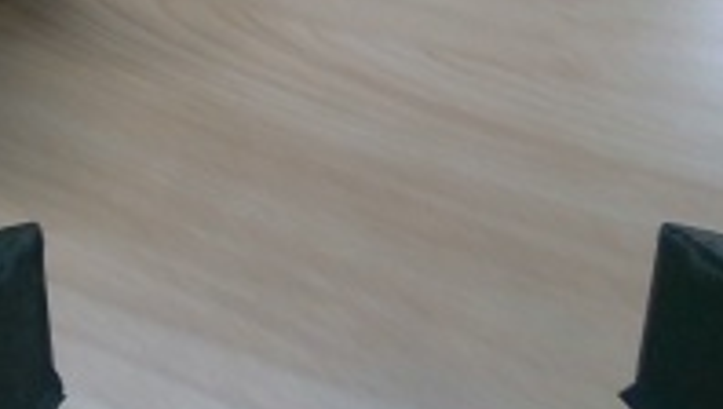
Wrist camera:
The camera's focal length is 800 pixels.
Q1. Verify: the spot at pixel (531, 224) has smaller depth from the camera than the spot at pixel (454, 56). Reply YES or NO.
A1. YES

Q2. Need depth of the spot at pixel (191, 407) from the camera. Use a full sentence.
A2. In camera coordinates, the spot at pixel (191, 407) has a depth of 15.6 cm.

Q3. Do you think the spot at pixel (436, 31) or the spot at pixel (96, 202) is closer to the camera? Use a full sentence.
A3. In the depth comparison of the spot at pixel (436, 31) and the spot at pixel (96, 202), the closer one is the spot at pixel (96, 202).

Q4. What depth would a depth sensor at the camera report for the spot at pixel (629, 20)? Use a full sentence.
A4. Relative to the camera, the spot at pixel (629, 20) sits at a depth of 22.7 cm.

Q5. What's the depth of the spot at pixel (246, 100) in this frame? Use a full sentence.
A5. Relative to the camera, the spot at pixel (246, 100) sits at a depth of 21.3 cm.

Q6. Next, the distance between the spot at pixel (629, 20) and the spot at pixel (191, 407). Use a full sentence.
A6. The estimated distance from the spot at pixel (191, 407) to the spot at pixel (629, 20) is 15.8 cm.

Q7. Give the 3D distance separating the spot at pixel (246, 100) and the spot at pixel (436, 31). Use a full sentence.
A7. Between the spot at pixel (246, 100) and the spot at pixel (436, 31), the distance is 5.8 cm.

